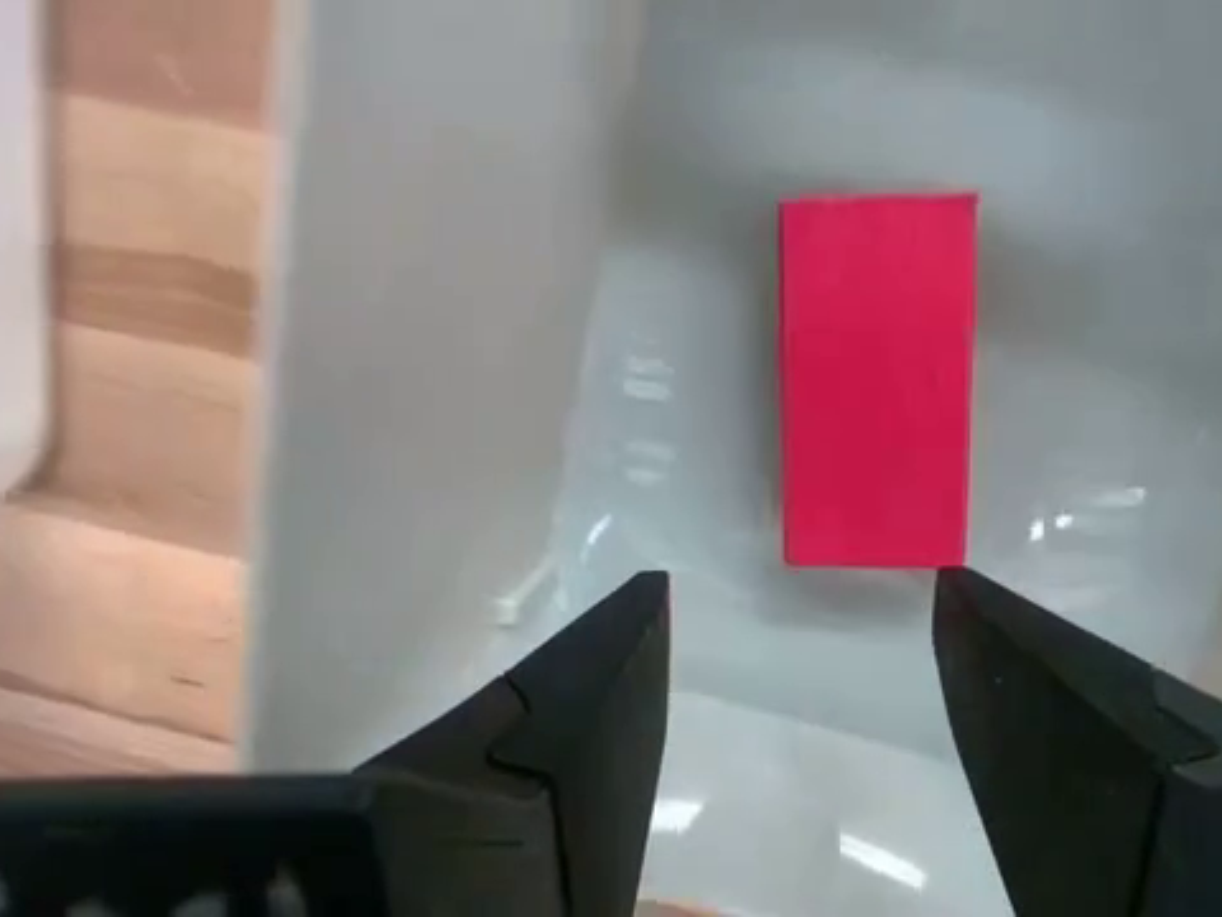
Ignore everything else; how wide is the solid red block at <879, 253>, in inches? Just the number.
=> 1.2
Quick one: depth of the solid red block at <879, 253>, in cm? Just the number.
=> 12.6
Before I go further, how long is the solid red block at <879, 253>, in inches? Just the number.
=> 2.3
